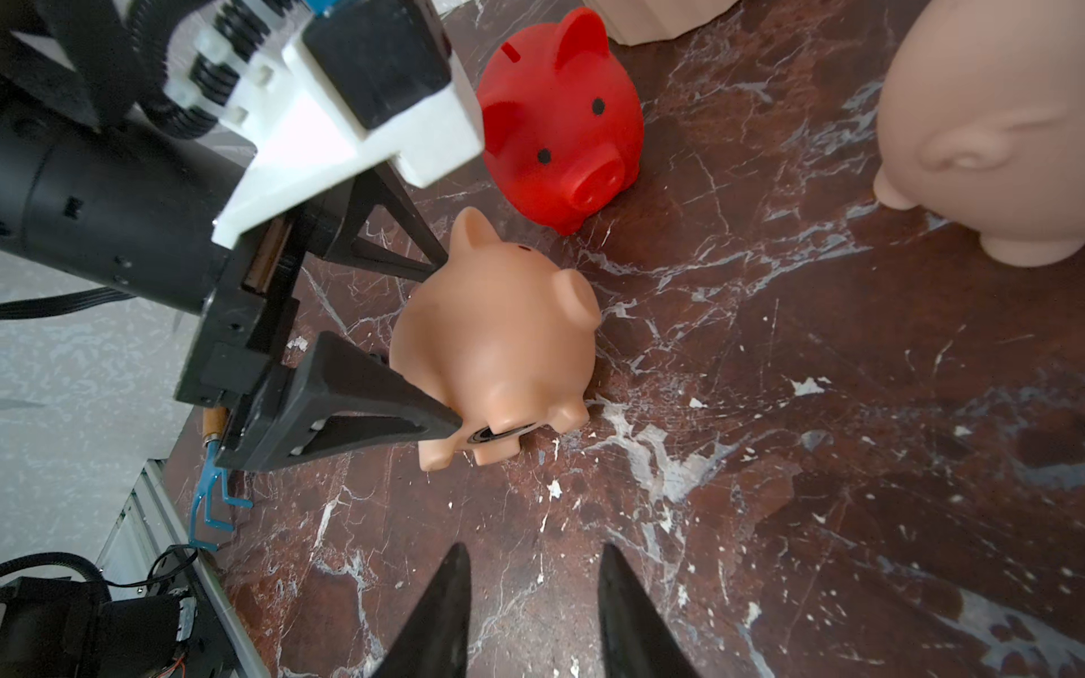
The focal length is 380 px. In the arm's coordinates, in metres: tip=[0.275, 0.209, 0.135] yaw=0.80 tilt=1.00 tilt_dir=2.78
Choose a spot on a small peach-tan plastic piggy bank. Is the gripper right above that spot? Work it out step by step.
Small peach-tan plastic piggy bank: at (495, 328)
Going straight down, the gripper lands at: (663, 541)
Offset right in the image: about -0.041 m
Offset up in the image: about 0.084 m
Image right, in the arm's axes = (cos(yaw), sin(yaw)) = (cos(0.80), sin(0.80)) = (0.697, 0.717)
Image up, in the arm's axes = (-sin(yaw), cos(yaw)) = (-0.717, 0.697)
Move = offset right * image right + offset up * image up = -0.041 * (0.697, 0.717) + 0.084 * (-0.717, 0.697) = (-0.089, 0.029) m
Target = tip + move = (0.275, 0.209) + (-0.089, 0.029) = (0.186, 0.238) m
Length of the move = sqrt((-0.089)^2 + 0.029^2) = 0.094 m
Lined up (within 0.02 m)? 0.094 >= 0.02, so no
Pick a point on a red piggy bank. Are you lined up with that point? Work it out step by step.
Red piggy bank: at (563, 121)
Going straight down, the gripper lands at: (663, 541)
Offset right in the image: about -0.005 m
Offset up in the image: about 0.192 m
Image right, in the arm's axes = (cos(yaw), sin(yaw)) = (cos(0.80), sin(0.80)) = (0.697, 0.717)
Image up, in the arm's axes = (-sin(yaw), cos(yaw)) = (-0.717, 0.697)
Move = offset right * image right + offset up * image up = -0.005 * (0.697, 0.717) + 0.192 * (-0.717, 0.697) = (-0.141, 0.130) m
Target = tip + move = (0.275, 0.209) + (-0.141, 0.130) = (0.134, 0.339) m
Length of the move = sqrt((-0.141)^2 + 0.130^2) = 0.192 m
Lined up (within 0.02 m)? 0.192 >= 0.02, so no
